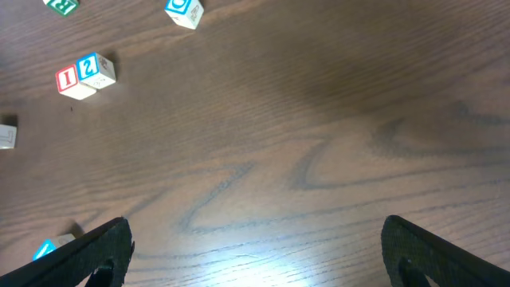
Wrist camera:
**Forward distance along the tool axis, fingertips to the block at 185,15, in m? Roughly is fine.**
about 0.26 m

**Estimate how far the cube at 96,72 sits to the left or right of the gripper tips. Report lengths in m. Roughly is fine.**
left by 0.19 m

**State the lateral offset of the block at 185,15 with respect to the gripper tips. Report lengths in m. Roughly is fine.**
left by 0.08 m

**Could you estimate how far the cube at 96,72 is from the camera, in m? Roughly is fine.**
about 0.31 m

